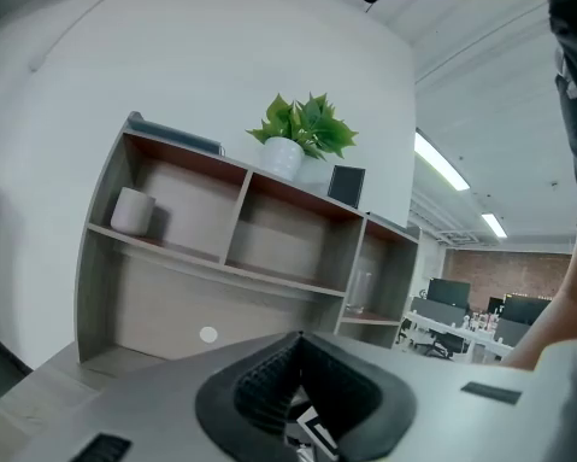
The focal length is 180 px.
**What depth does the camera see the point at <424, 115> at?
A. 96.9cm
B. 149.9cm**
B

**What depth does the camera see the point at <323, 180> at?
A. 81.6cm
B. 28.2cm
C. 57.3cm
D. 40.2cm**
C

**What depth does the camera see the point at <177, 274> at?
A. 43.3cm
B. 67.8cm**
A

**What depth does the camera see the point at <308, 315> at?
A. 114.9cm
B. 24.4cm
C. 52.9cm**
C

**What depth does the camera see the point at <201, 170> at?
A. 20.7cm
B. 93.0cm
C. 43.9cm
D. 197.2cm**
C

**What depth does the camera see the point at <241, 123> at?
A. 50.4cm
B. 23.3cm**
A

